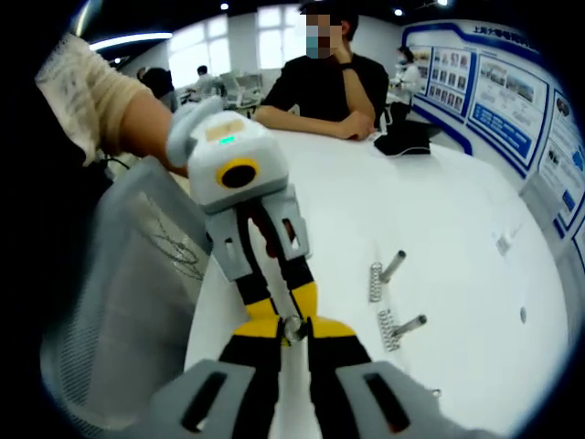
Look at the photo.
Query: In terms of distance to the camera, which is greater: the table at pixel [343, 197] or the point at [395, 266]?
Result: the table at pixel [343, 197]
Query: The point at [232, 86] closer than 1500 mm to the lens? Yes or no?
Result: no
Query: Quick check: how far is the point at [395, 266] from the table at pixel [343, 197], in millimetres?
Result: roughly 176 mm
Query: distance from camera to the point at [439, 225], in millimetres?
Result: roughly 292 mm
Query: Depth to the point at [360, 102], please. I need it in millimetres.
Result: roughly 501 mm
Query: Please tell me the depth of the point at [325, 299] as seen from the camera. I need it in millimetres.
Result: roughly 215 mm
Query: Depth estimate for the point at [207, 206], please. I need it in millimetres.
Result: roughly 135 mm
